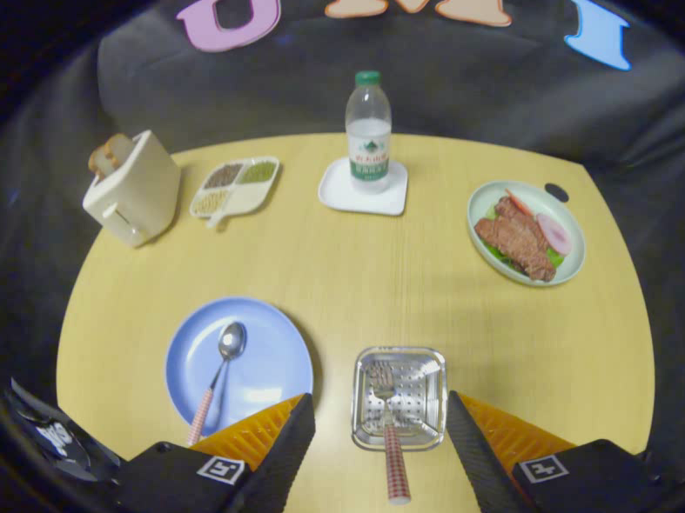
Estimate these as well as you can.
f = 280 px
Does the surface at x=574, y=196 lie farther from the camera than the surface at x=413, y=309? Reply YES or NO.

YES

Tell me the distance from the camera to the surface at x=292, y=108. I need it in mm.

Roughly 581mm

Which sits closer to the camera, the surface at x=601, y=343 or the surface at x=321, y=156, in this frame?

The surface at x=601, y=343

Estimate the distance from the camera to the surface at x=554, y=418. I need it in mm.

Roughly 225mm

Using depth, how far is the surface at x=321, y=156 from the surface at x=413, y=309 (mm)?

Roughly 384mm

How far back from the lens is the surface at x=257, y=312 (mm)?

Roughly 349mm

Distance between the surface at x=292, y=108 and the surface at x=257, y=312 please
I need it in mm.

Roughly 535mm

